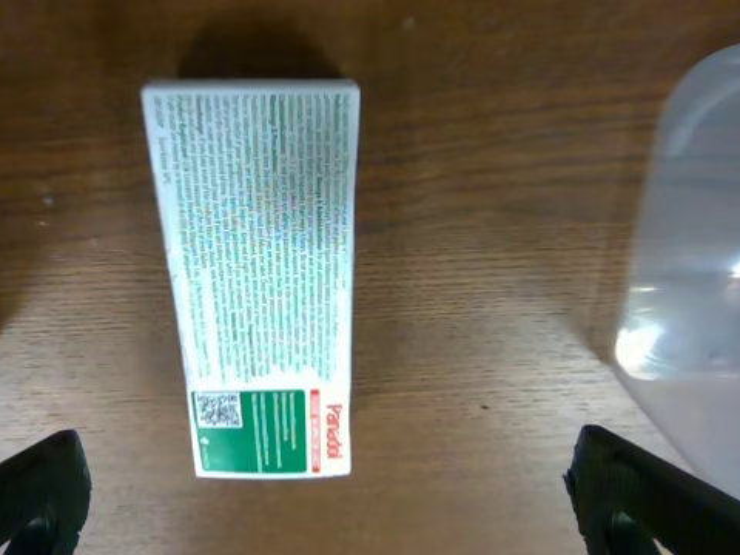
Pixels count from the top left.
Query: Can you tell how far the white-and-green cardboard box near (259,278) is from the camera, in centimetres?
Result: Approx. 13.4 cm.
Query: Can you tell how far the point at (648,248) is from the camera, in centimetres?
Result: Approx. 16.9 cm.
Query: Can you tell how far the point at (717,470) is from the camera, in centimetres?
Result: Approx. 21.0 cm.
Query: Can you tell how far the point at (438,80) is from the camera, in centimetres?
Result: Approx. 14.4 cm.
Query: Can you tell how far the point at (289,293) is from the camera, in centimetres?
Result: Approx. 13.6 cm.
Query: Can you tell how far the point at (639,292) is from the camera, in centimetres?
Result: Approx. 17.5 cm.
